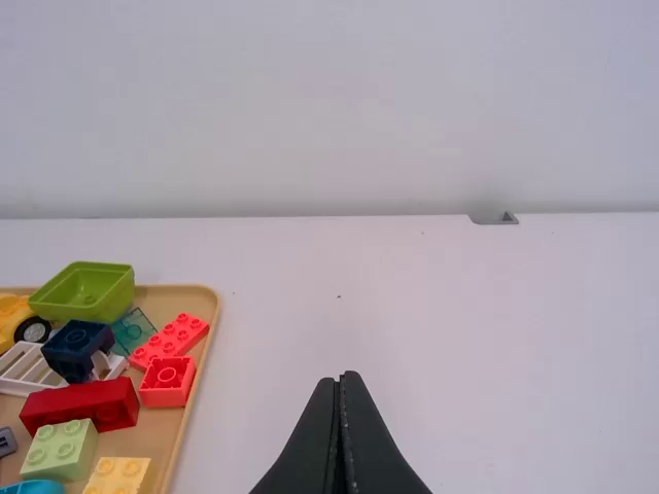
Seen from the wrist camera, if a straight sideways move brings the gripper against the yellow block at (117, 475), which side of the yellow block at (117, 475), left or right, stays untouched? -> left
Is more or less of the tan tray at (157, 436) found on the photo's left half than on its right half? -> more
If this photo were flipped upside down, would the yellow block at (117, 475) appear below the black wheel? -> no
